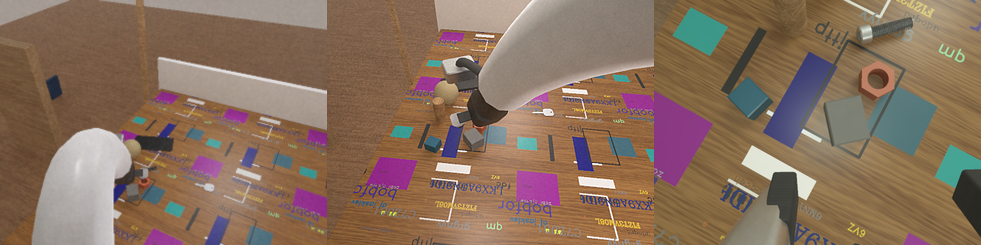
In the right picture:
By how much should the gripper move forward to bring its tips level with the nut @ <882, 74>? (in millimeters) 146mm
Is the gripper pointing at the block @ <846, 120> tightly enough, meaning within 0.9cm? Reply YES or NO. NO
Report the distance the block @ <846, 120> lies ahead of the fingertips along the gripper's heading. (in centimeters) 10cm
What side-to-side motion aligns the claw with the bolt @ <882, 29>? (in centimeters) right 4cm
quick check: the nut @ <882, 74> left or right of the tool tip right
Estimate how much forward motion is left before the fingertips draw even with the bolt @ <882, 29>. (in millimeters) 166mm
